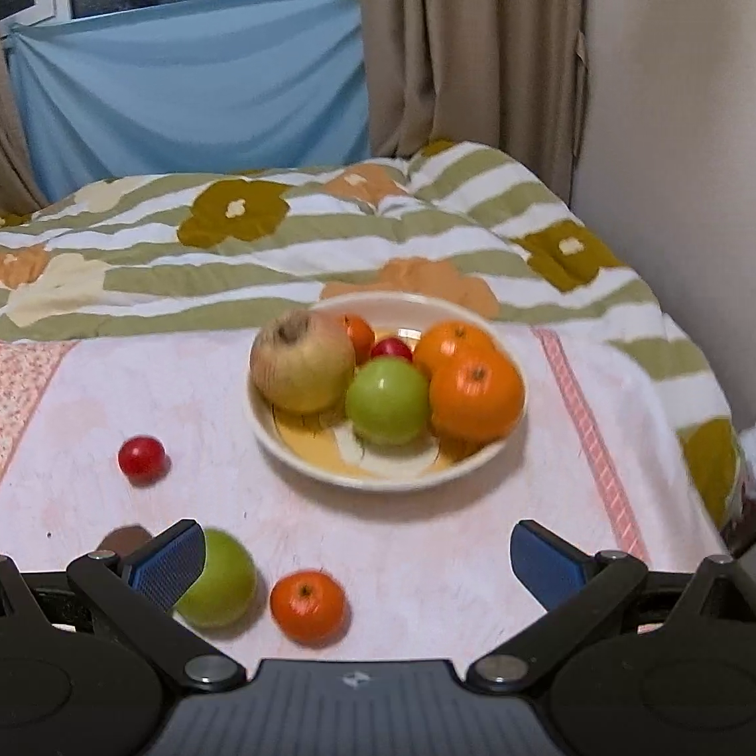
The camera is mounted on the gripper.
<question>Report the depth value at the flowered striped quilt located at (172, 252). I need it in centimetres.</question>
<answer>about 93.8 cm</answer>
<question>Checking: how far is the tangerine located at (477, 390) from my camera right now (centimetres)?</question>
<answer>about 28.3 cm</answer>
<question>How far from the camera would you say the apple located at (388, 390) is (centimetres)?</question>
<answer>about 31.1 cm</answer>
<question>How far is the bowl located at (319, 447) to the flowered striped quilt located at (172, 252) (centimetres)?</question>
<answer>about 78.0 cm</answer>
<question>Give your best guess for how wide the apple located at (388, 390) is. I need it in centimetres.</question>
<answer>about 5.3 cm</answer>
